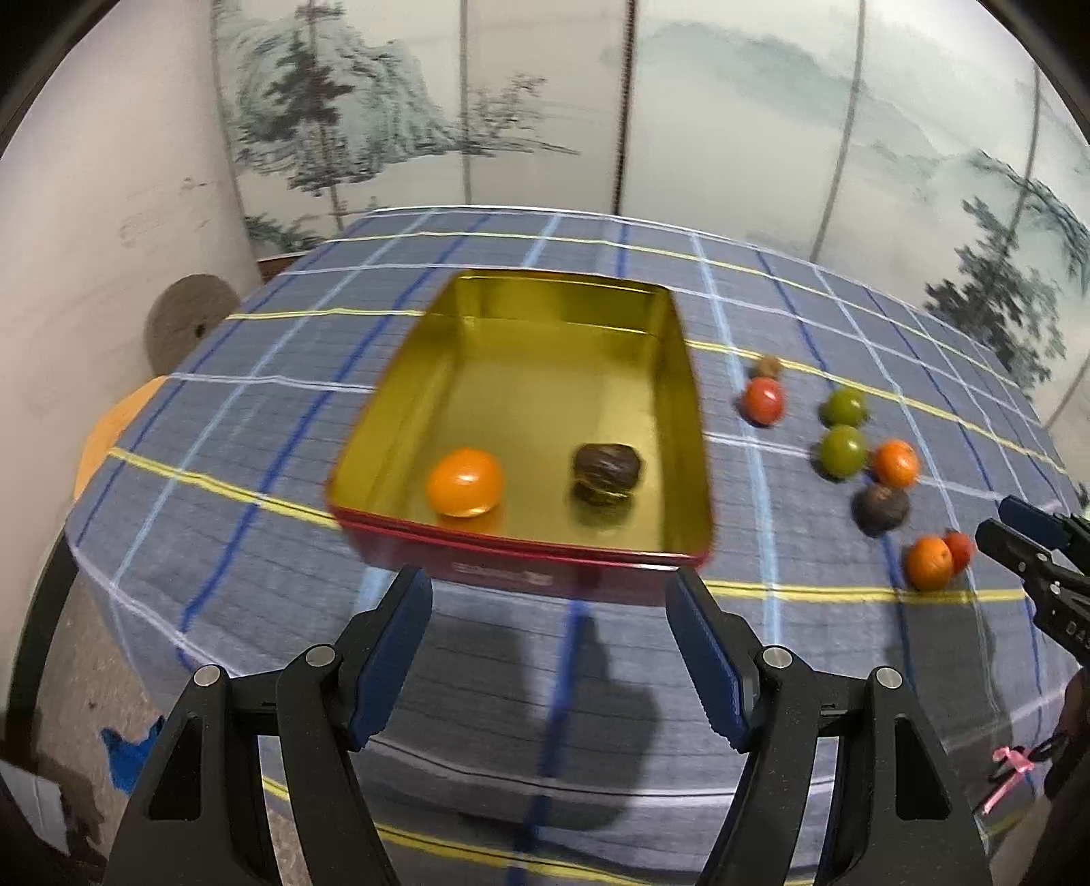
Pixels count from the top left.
Based on the image, is the small orange fruit at (467, 478) more than 8.2 cm across?
A: Yes B: No
Answer: B
Along the camera's axes, how far is it from the small orange fruit at (467, 478) to the dark wrinkled fruit at (607, 469) in each of left/right, up/down and forward/back?
A: left: 7.0 cm, up: 0.4 cm and forward: 0.5 cm B: right: 7.0 cm, up: 0.4 cm and forward: 0.5 cm
Answer: B
